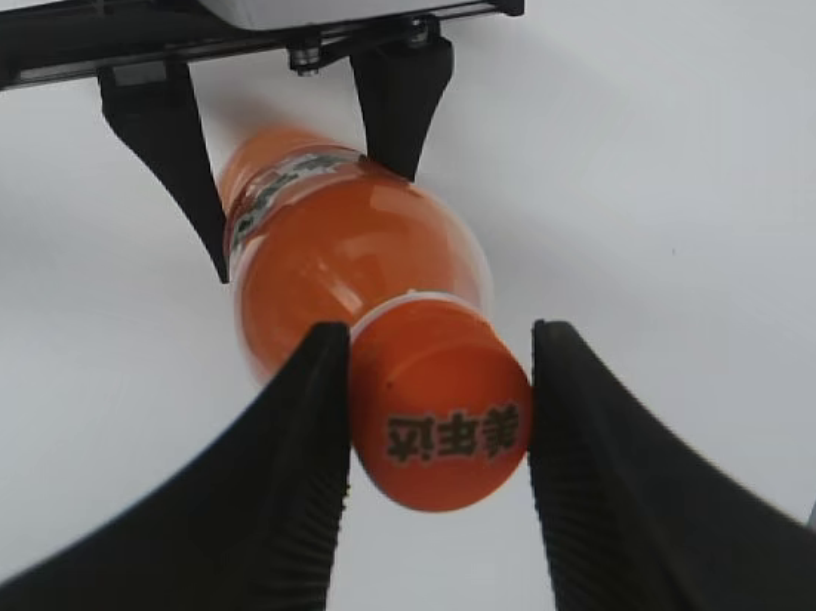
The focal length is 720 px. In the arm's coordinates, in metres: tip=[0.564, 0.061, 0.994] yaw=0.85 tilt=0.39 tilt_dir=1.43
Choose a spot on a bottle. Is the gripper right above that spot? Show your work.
Bottle: pixel (333, 240)
Going straight down, the gripper lands at: (443, 381)
Offset right in the image ≈ -0.009 m
Offset up in the image ≈ 0.015 m
Image right, in the arm's axes = (cos(yaw), sin(yaw)) = (cos(0.85), sin(0.85)) = (0.660, 0.751)
Image up, in the arm's axes = (-sin(yaw), cos(yaw)) = (-0.751, 0.660)
Move = offset right * image right + offset up * image up = -0.009 * (0.660, 0.751) + 0.015 * (-0.751, 0.660) = (-0.017, 0.003) m
New position = tip + move = (0.564, 0.061) + (-0.017, 0.003) = (0.547, 0.064) m
Distance to move = sqrt((-0.017)^2 + 0.003^2) = 0.017 m
Lined up (within 0.02 m)? 0.017 < 0.02, so yes
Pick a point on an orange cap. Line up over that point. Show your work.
Orange cap: pixel (439, 392)
Going straight down, the gripper lands at: (443, 381)
Offset right in the image ≈ -0.005 m
Offset up in the image ≈ 0.002 m
Image right, in the arm's axes = (cos(yaw), sin(yaw)) = (cos(0.85), sin(0.85)) = (0.660, 0.751)
Image up, in the arm's axes = (-sin(yaw), cos(yaw)) = (-0.751, 0.660)
Move = offset right * image right + offset up * image up = -0.005 * (0.660, 0.751) + 0.002 * (-0.751, 0.660) = (-0.005, -0.002) m
New position = tip + move = (0.564, 0.061) + (-0.005, -0.002) = (0.559, 0.059) m
Distance to move = sqrt((-0.005)^2 + (-0.002)^2) = 0.005 m
Already lined up (within 0.02 m)? 0.005 < 0.02, so yes
